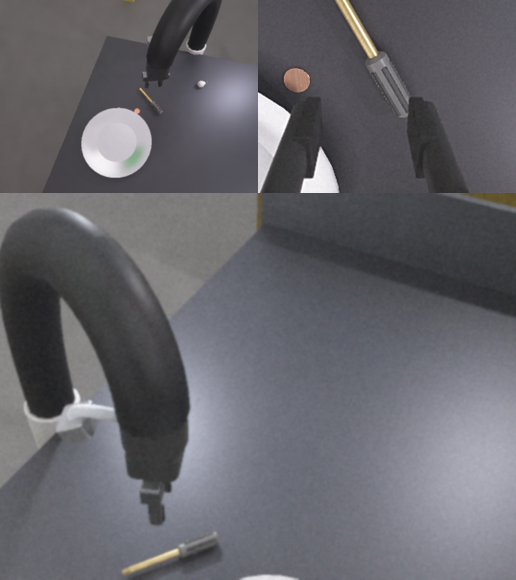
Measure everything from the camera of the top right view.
What's the range from the camera to the screwdriver seen at <376, 58> (cm)?
Answer: 25.0 cm
What's the spatial distance between the surface at <279, 47> and the screwdriver seen at <376, 58> (cm)?
Answer: 8.1 cm
What distance separates the surface at <275, 75> from the camera (cm)?
Answer: 27.2 cm
How far would I have to move to get from the surface at <275, 75> to the coin seen at <296, 79> in a straight line (cm)?
Answer: 1.9 cm
what is distance of the coin seen at <296, 79> to the camera
Measure in cm.
Answer: 27.3 cm
What's the range from the camera to the surface at <279, 47> (cm)?
Answer: 26.1 cm
